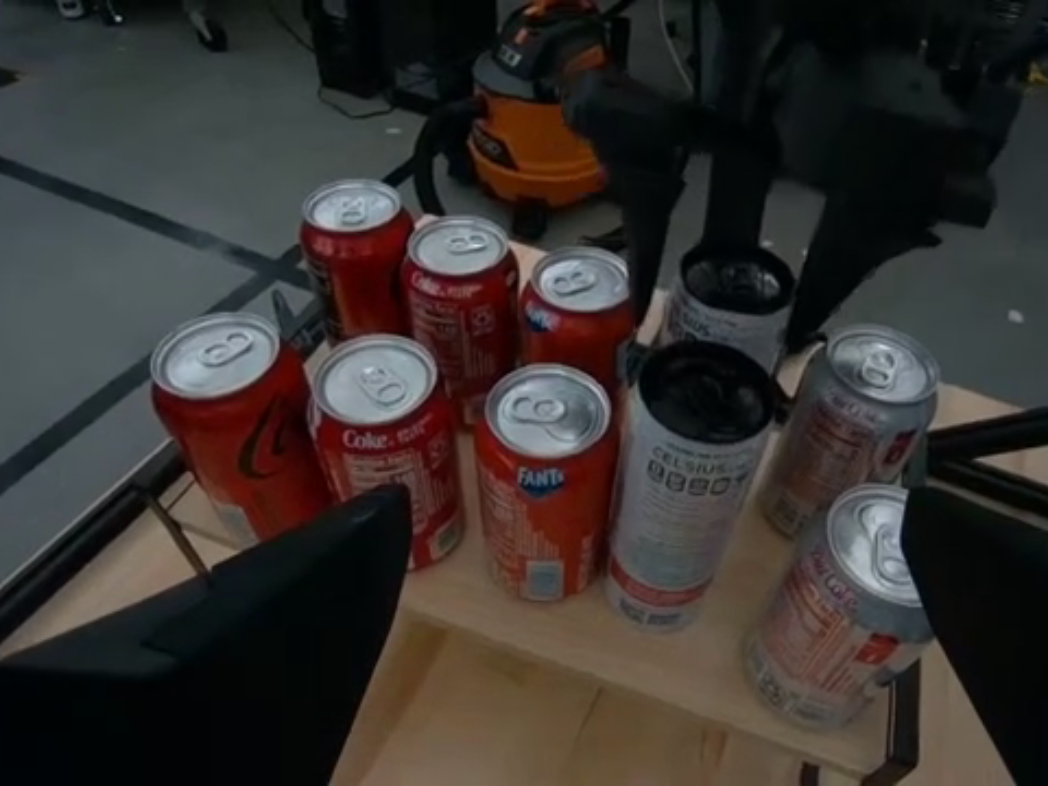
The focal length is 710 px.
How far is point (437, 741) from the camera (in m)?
0.458
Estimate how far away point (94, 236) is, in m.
2.077
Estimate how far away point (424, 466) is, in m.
0.323
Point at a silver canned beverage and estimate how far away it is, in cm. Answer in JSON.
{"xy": [841, 634], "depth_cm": 27.9}
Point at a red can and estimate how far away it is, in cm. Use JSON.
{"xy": [356, 228], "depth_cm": 38.7}
